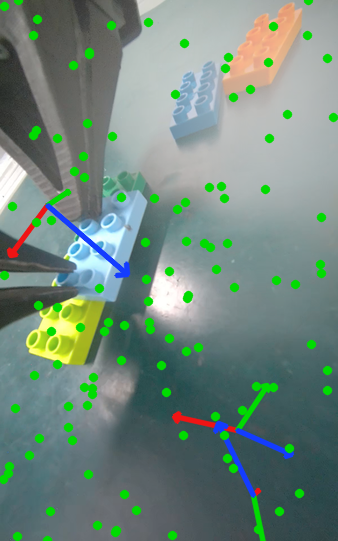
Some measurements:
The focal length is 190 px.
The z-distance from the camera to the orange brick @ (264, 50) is 13.2 centimetres.
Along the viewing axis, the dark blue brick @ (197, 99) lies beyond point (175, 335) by 4.3 centimetres.
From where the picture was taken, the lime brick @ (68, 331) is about 9.6 centimetres away.
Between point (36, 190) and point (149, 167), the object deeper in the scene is point (36, 190).
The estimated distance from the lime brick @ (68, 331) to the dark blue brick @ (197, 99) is 16.8 centimetres.
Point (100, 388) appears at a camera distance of 9.3 centimetres.
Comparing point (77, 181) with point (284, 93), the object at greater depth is point (284, 93).
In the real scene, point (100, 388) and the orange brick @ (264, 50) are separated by 23.6 centimetres, point to point.
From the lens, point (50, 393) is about 10.3 centimetres away.
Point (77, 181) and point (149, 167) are 8.3 centimetres apart.
